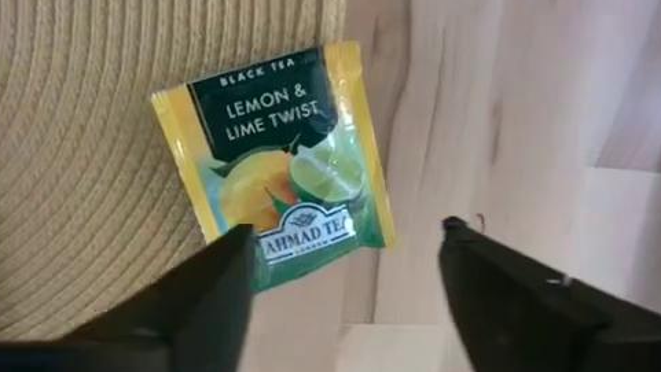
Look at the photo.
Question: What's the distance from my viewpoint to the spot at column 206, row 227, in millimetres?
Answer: 142 mm.

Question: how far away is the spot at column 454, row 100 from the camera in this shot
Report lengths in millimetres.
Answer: 158 mm.

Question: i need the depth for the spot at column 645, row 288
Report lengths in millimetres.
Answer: 190 mm.

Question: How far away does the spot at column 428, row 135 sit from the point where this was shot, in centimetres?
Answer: 16 cm.

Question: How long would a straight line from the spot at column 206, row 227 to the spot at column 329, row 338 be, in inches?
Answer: 3 in.

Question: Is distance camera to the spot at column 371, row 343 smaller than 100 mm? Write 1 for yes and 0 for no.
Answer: 0

